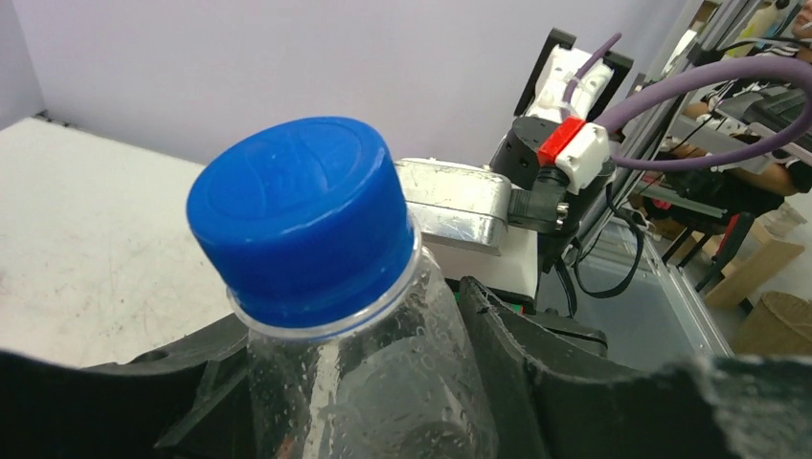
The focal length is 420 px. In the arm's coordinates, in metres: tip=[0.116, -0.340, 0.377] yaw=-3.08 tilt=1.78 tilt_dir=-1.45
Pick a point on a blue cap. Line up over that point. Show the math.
Blue cap: pixel (297, 210)
Going straight down, the gripper lands: below the picture
Gap right in the picture ≈ -0.028 m
Gap up in the picture ≈ -0.052 m (measured in the arm's xy plane; from this camera angle, the point appears above the landing spot)
Picture right, in the arm's axes = (cos(yaw), sin(yaw)) = (cos(-3.08), sin(-3.08)) = (-0.998, -0.062)
Picture up, in the arm's axes = (-sin(yaw), cos(yaw)) = (0.062, -0.998)
Move = gap right * picture right + gap up * picture up = -0.028 * (-0.998, -0.062) + (-0.052) * (0.062, -0.998) = (0.025, 0.054) m
Goal = tip + move = (0.116, -0.340) + (0.025, 0.054) = (0.141, -0.286) m
Length of the move = sqrt(0.025^2 + 0.054^2) = 0.060 m
Lined up before moving (within 0.02 m)? 0.060 >= 0.02, so no
